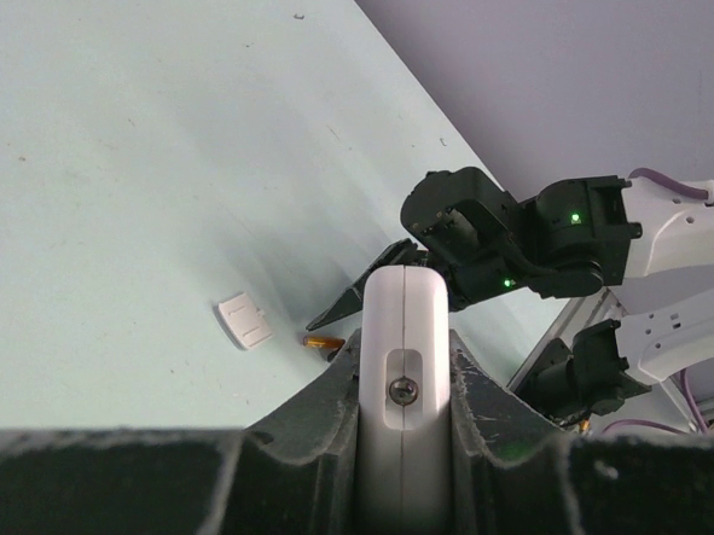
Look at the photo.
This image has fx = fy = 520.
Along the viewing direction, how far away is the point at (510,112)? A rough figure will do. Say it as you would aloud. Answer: Eighty-three centimetres.
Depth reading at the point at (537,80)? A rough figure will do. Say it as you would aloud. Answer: Seventy-eight centimetres.
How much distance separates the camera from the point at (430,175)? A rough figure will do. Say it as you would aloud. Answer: Forty-one centimetres.
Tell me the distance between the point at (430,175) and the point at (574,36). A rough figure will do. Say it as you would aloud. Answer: Forty-eight centimetres.
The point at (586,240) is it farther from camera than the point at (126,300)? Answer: Nope.
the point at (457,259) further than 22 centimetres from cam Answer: Yep.
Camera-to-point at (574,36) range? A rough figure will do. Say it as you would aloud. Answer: Seventy-two centimetres.
